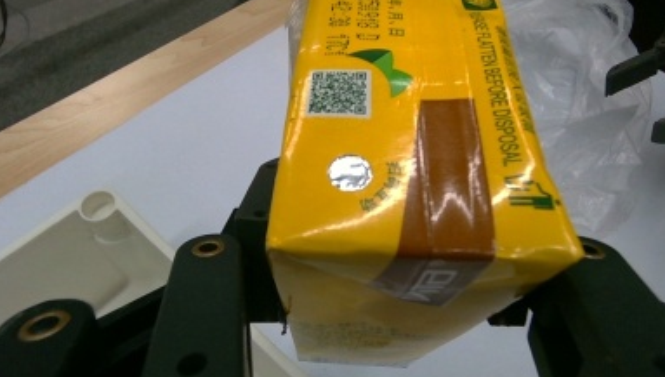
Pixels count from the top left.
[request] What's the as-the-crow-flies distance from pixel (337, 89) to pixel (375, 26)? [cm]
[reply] I'd say 1.9 cm.
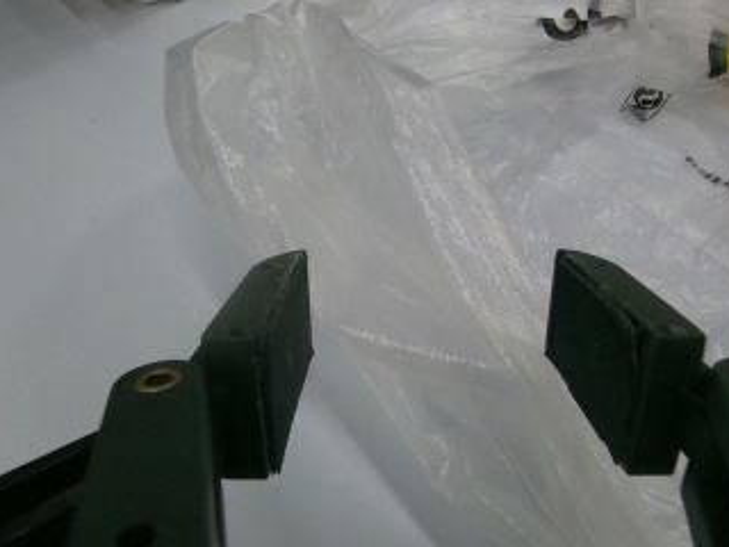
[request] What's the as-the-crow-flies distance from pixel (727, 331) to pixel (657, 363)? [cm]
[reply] I'd say 11.2 cm.
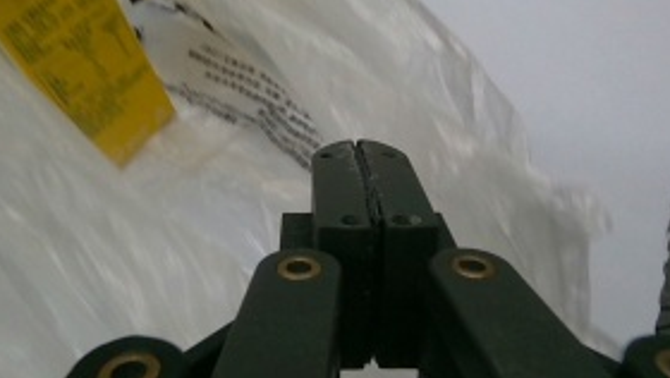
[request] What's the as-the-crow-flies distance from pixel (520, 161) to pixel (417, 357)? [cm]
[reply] I'd say 12.9 cm.
